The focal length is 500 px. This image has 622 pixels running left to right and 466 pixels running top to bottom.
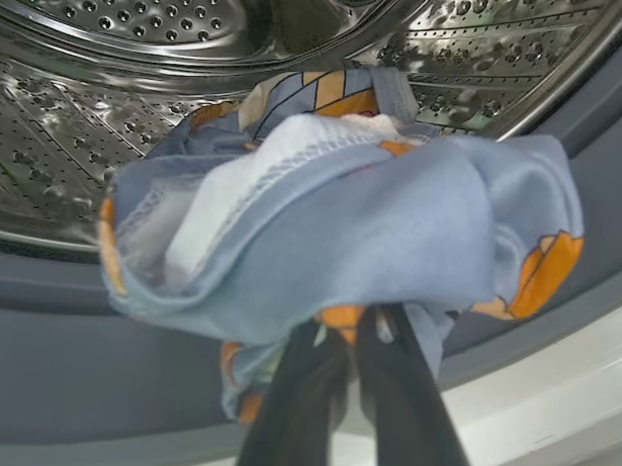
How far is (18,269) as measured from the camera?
0.639 feet

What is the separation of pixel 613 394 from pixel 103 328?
0.685ft

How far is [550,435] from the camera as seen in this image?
0.704ft

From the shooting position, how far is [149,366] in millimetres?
184

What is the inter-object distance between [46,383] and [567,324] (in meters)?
0.166

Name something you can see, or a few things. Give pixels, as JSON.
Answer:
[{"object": "bunched light blue garment", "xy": [348, 230]}]

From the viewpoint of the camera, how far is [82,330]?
0.616 ft

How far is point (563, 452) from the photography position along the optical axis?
0.216 meters

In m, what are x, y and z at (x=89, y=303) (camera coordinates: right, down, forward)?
(-0.082, 0.027, 0.198)

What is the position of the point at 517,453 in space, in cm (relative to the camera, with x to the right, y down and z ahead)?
(9.3, 9.9, 21.9)

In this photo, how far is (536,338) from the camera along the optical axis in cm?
15.6

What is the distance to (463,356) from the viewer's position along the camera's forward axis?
17.1 centimetres

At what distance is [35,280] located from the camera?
195mm
